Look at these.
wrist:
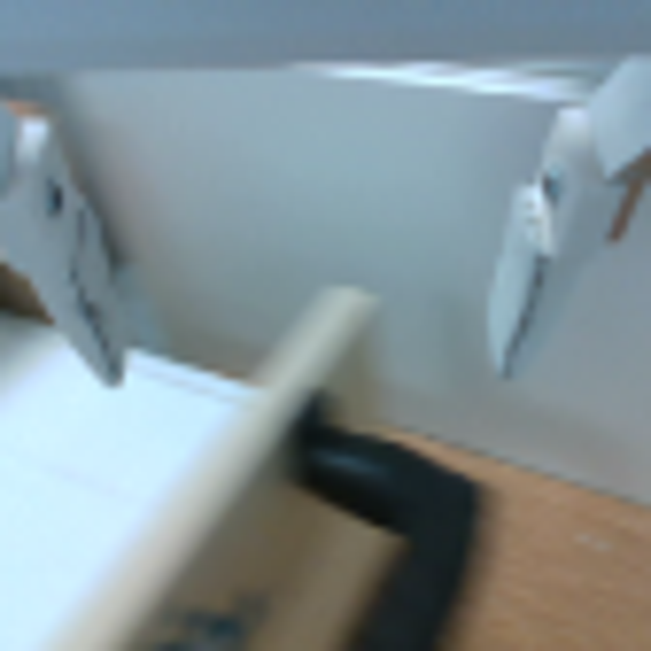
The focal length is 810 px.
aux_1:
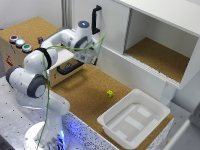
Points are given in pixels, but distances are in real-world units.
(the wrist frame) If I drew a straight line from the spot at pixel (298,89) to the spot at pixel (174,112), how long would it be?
67 mm.
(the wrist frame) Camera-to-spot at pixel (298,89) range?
295 mm.
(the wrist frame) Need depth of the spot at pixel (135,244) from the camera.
403 mm.
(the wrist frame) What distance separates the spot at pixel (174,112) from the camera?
337 mm.
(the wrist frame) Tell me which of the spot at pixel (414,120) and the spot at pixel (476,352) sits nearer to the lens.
The spot at pixel (414,120).
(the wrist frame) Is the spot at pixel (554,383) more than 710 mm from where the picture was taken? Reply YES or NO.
NO.
